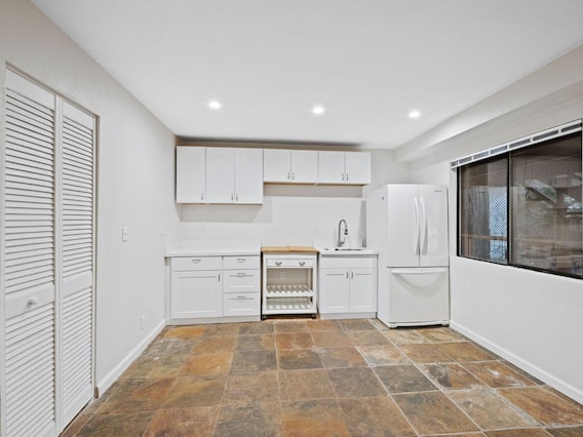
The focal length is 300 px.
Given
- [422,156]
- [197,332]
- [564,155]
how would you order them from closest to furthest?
[564,155]
[197,332]
[422,156]

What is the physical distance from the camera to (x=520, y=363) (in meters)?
2.56

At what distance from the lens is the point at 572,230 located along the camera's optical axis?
7.43ft

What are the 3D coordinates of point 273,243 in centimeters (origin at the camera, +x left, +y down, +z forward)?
(26, 37, 444)

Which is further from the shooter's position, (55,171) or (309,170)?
(309,170)

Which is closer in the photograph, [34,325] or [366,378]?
[34,325]

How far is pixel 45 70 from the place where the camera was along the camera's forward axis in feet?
5.50

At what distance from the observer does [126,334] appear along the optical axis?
2660 mm

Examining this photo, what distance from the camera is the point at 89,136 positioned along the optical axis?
214cm

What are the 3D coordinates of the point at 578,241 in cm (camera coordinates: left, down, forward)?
(-218, 17, 220)

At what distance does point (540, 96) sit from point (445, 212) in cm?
174

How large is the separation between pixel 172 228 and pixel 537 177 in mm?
3984

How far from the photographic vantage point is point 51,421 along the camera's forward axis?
70.2 inches

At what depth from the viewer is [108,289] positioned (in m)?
2.35

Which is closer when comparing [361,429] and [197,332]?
[361,429]

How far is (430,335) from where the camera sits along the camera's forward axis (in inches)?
132

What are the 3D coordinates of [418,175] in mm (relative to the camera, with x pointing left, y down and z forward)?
(-1909, -641, 4419)

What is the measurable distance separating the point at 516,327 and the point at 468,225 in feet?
4.07

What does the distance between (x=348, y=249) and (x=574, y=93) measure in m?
2.69

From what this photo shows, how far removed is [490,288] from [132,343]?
11.5ft

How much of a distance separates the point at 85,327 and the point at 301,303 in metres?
2.57

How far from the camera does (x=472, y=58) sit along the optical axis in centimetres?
202

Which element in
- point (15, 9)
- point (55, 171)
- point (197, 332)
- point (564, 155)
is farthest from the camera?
point (197, 332)
